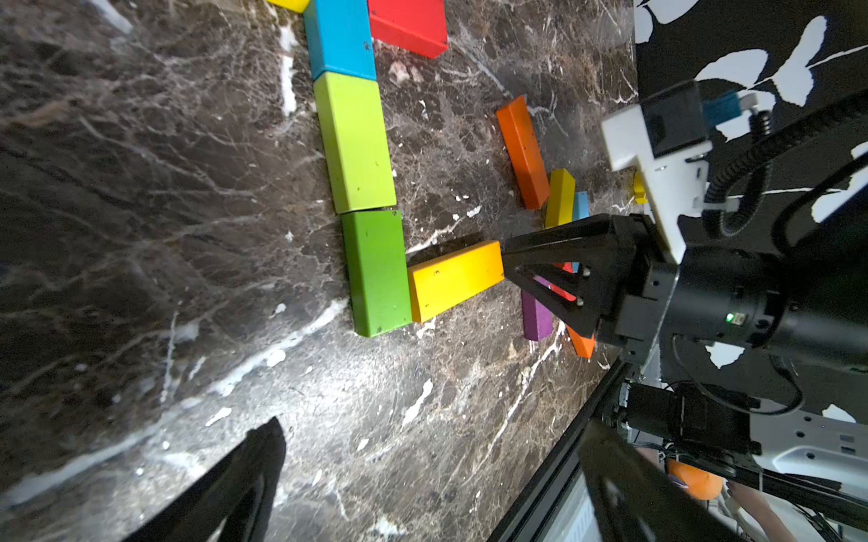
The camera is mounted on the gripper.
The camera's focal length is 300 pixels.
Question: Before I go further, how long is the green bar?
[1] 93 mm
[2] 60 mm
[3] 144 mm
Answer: [2] 60 mm

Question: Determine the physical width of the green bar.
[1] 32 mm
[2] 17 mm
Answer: [1] 32 mm

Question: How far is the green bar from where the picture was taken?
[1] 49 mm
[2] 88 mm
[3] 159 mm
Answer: [3] 159 mm

